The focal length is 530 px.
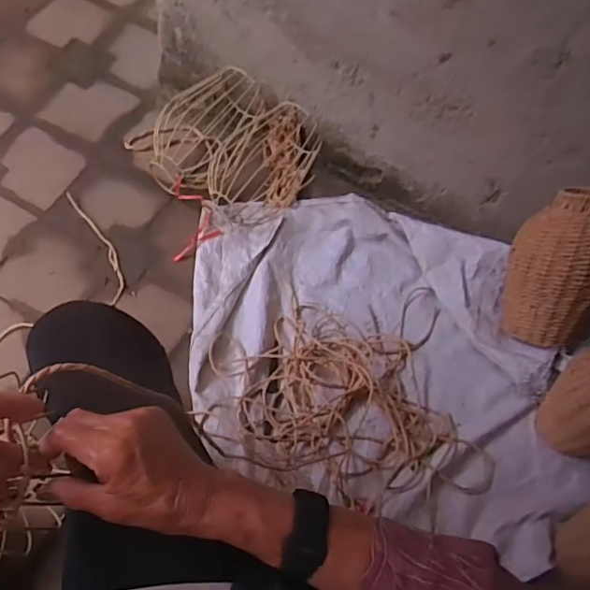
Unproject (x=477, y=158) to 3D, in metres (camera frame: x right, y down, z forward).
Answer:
(0.334, -0.242, 1.185)

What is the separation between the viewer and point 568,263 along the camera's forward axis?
1.045m

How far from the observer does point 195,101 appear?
3.880 feet

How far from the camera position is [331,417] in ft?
3.220

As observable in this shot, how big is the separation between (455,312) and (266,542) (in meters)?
0.928

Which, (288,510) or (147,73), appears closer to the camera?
(288,510)

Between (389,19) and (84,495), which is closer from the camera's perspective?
(84,495)

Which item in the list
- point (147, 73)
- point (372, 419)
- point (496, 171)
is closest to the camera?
point (372, 419)

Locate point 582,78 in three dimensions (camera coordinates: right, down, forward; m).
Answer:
(0.431, -0.316, 1.015)

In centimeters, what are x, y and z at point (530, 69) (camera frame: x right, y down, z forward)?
(36.0, -34.0, 103.1)

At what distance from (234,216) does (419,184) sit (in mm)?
401

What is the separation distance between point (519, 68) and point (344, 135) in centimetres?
34.0

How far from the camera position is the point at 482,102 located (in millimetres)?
1094

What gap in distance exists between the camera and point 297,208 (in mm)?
1252

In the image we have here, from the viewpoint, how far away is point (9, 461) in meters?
0.316

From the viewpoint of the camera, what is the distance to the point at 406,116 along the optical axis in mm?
1164

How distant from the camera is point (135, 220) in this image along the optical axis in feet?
3.860

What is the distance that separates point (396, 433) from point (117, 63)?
44.70 inches

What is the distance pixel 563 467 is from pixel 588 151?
1.863ft

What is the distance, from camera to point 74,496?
0.325 metres

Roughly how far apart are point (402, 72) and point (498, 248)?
39.7cm

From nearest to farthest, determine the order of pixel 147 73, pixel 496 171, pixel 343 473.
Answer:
pixel 343 473
pixel 496 171
pixel 147 73

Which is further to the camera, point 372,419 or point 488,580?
point 372,419
